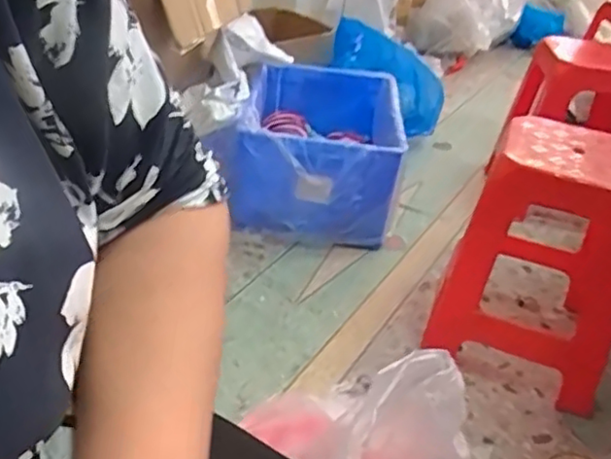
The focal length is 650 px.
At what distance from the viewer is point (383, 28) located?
2.384 meters

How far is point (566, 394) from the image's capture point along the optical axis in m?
1.308

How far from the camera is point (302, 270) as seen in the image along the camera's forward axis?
1.580m

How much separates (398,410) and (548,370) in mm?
616

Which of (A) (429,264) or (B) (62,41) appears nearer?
(B) (62,41)

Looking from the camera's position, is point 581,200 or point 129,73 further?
point 581,200

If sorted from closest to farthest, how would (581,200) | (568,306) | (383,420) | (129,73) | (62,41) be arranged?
1. (62,41)
2. (129,73)
3. (383,420)
4. (581,200)
5. (568,306)

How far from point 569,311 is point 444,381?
0.913m

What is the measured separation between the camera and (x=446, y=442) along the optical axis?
0.790m

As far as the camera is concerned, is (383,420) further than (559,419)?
No

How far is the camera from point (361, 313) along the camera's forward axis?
144.8 cm

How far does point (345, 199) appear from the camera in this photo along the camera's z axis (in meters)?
1.597

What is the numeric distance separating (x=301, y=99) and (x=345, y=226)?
524mm

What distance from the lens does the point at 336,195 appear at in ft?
5.261

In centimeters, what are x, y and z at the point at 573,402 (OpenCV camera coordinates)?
(53.3, 34.3, 131.2)

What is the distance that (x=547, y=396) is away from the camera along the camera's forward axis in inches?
52.55

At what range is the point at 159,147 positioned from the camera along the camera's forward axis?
0.320 meters

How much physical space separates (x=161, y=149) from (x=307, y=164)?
3.967 feet

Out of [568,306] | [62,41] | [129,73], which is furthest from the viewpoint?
[568,306]

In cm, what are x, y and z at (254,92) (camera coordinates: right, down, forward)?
(-14.1, -37.3, 176.3)

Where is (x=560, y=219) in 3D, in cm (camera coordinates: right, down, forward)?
(74.1, -3.0, 191.6)

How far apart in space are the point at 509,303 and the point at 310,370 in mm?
561

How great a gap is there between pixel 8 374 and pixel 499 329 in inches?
47.21
